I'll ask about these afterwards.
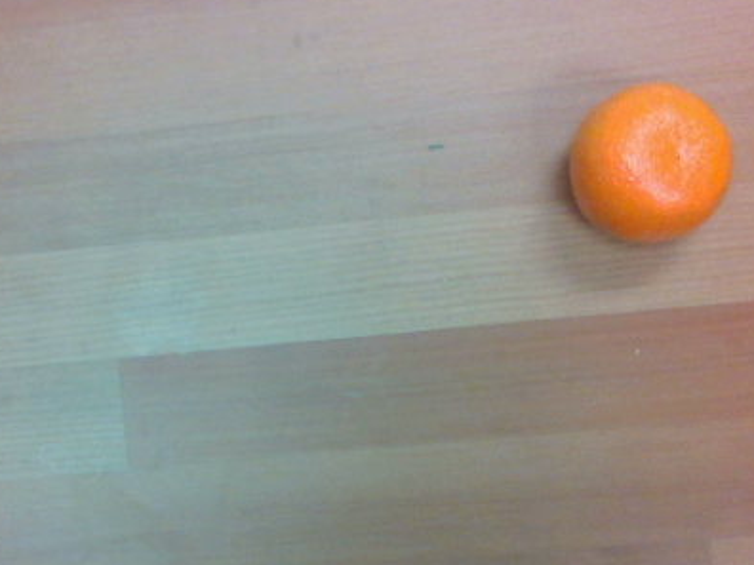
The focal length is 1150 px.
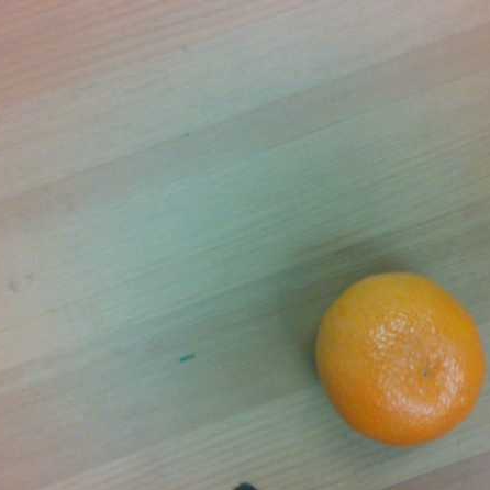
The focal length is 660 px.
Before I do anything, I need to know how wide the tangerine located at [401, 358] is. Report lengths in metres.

~0.048 m

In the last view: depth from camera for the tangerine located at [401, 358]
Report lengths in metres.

~0.191 m

